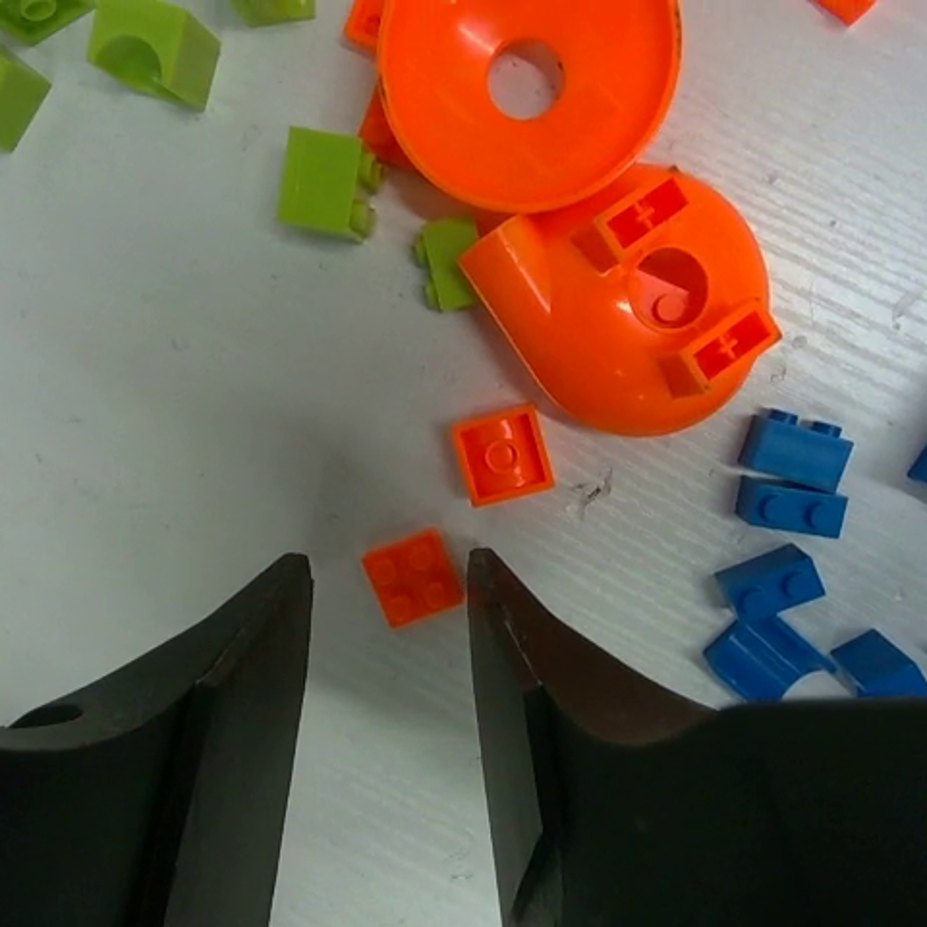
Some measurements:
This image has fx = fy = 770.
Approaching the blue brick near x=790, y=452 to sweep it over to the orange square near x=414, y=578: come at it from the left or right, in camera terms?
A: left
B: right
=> B
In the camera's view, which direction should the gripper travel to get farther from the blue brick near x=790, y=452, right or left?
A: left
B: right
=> A
